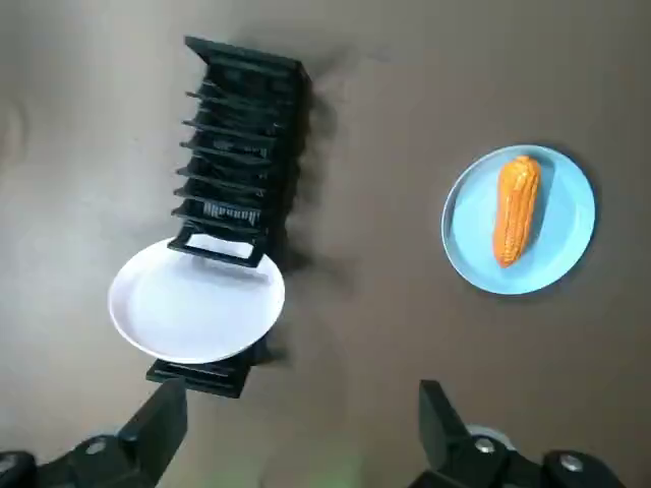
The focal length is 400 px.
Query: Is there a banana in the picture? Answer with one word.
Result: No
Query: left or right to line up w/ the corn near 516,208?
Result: Confirmed: right.
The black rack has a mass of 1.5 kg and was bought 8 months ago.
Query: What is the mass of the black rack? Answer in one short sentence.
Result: The black rack has a mass of 1.5 kg.
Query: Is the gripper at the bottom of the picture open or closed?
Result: The gripper is open.
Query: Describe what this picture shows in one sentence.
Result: A black slotted rack holding a white plate stands on a brownish surface, with an ear of toy-like corn on a light blue plate to the right and dark gripper parts along the bottom edge.
